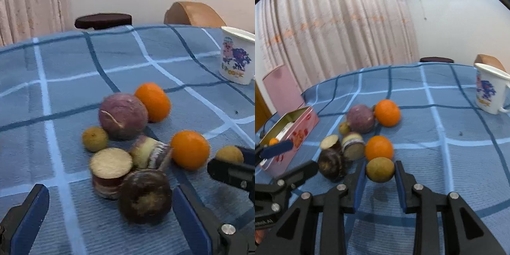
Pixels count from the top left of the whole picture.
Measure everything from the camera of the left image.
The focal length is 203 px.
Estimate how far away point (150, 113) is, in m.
0.22
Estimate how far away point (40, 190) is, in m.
0.10
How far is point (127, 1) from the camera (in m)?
2.08
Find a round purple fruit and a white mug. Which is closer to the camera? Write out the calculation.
Round purple fruit: pixel (123, 116), depth ≈ 18.7 cm
White mug: pixel (241, 60), depth ≈ 29.2 cm
Comparison: 18.7 < 29.2
Answer: round purple fruit
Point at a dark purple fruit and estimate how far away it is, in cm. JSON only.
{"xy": [145, 197], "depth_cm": 13.4}
